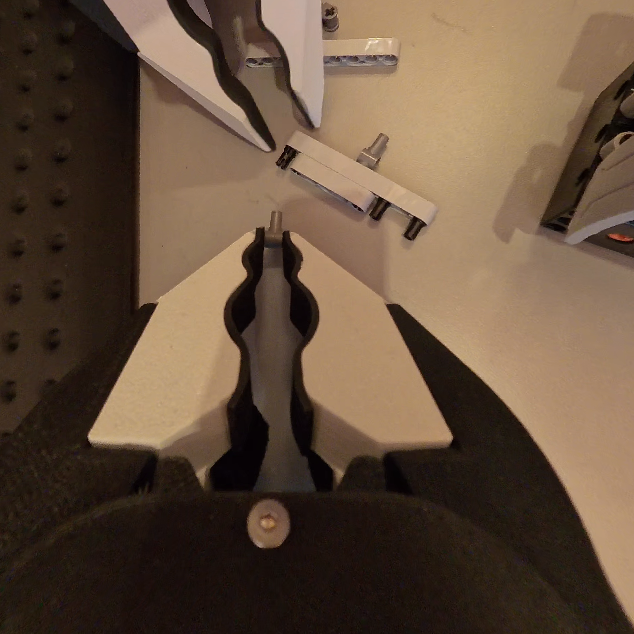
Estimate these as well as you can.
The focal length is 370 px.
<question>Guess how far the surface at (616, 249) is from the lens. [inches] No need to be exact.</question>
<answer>6</answer>
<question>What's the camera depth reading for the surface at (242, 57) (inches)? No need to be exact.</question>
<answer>6</answer>
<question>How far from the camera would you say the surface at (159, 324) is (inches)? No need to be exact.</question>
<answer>3</answer>
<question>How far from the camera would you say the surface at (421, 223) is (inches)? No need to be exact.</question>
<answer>6</answer>
